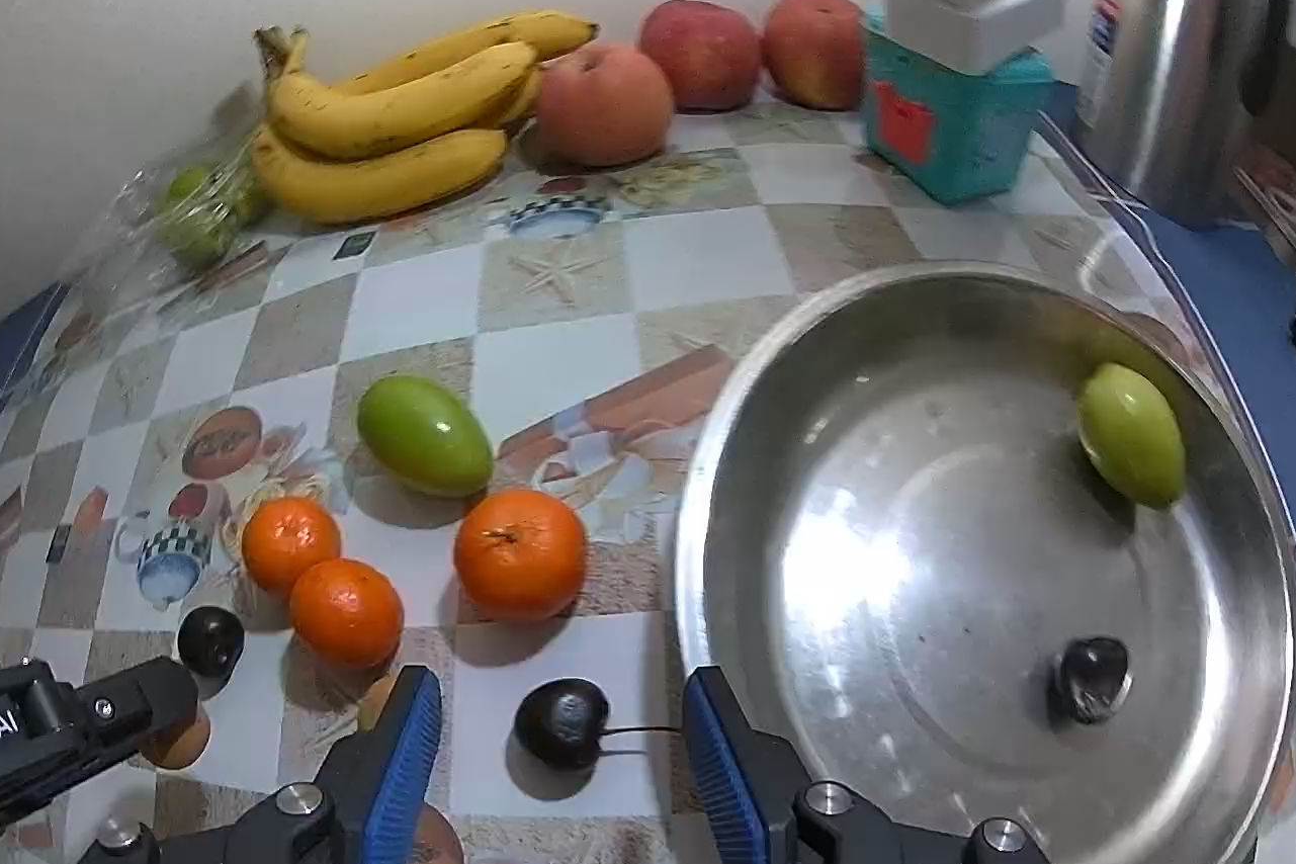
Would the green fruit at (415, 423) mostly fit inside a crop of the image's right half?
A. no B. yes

A

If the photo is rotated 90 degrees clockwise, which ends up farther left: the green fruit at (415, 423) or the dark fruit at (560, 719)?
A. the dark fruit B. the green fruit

A

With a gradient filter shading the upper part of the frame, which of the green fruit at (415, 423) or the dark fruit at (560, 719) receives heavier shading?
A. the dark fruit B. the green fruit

B

